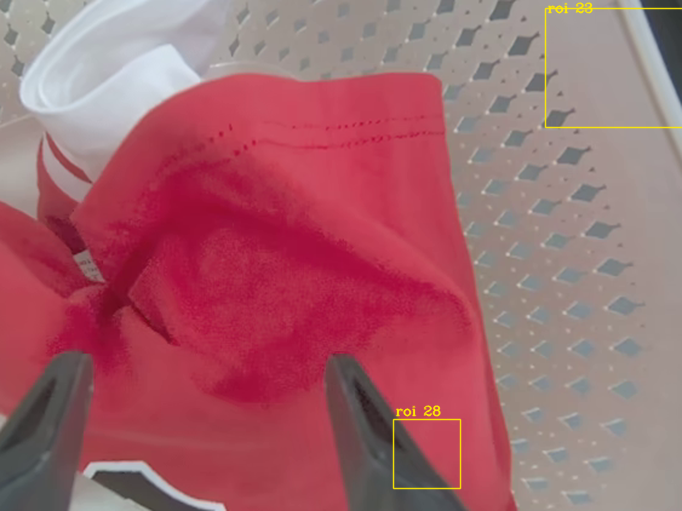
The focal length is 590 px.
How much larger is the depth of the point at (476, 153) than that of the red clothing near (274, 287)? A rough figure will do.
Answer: 10 cm
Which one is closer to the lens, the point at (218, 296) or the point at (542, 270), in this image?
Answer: The point at (218, 296)
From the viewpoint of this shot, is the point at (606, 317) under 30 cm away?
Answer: Yes
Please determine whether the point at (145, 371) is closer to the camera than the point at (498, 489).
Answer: Yes
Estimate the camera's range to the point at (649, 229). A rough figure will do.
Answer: 20 cm
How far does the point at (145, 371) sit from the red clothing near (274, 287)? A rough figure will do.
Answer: 4 cm
